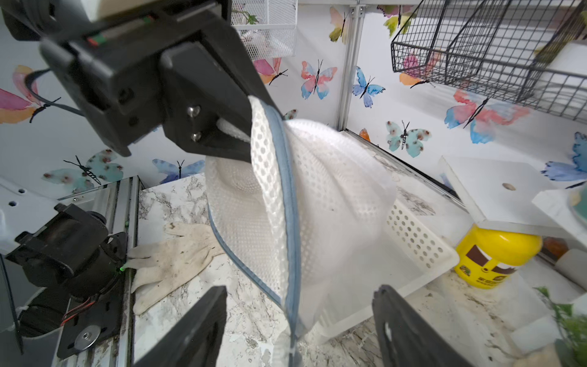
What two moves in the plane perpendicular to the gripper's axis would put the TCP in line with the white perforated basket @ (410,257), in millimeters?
right by 225 and down by 217
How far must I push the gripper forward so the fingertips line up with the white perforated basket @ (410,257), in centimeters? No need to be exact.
24
